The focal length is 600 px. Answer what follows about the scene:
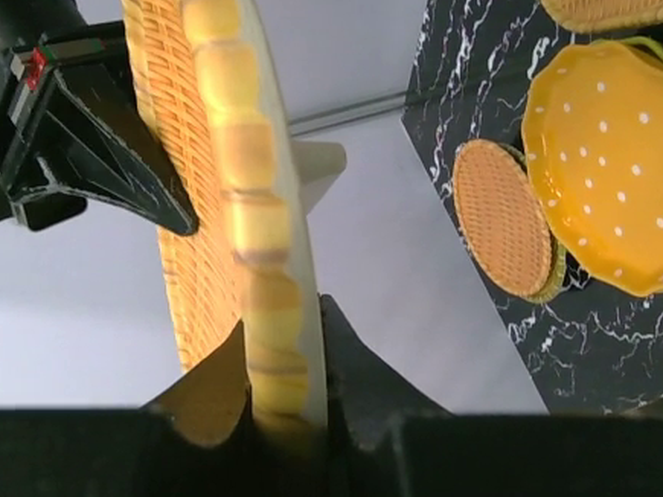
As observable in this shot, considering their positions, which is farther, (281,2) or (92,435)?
(281,2)

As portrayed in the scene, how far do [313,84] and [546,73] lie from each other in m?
0.430

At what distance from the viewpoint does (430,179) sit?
89.8 cm

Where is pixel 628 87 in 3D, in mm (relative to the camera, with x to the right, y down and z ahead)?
(210, -114, 421)

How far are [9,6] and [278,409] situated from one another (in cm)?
25.2

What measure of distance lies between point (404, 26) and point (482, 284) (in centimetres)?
36.7

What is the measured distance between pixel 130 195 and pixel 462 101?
1.841ft

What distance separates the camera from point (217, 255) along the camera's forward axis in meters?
0.219

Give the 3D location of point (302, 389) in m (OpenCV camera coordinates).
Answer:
(-0.004, 0.019, 0.082)

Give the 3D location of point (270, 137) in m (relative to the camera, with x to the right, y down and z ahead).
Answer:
(-0.008, -0.015, 0.079)

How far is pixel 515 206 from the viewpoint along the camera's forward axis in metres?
0.636

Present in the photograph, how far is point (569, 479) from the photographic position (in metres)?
0.032

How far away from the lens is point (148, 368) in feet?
2.486

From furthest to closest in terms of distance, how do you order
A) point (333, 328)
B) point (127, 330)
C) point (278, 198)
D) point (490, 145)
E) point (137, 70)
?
point (127, 330) > point (490, 145) > point (137, 70) > point (333, 328) > point (278, 198)

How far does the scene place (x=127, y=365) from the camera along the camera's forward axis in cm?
75.9

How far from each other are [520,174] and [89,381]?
0.572m

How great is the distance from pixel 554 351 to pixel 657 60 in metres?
0.392

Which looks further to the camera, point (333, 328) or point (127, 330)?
point (127, 330)

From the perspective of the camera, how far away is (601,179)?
0.480 metres

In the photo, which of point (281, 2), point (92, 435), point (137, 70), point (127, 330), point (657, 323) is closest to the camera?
point (92, 435)

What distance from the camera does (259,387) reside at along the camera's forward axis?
80 millimetres

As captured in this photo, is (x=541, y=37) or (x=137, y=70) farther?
(x=541, y=37)

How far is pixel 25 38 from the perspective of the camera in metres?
0.248
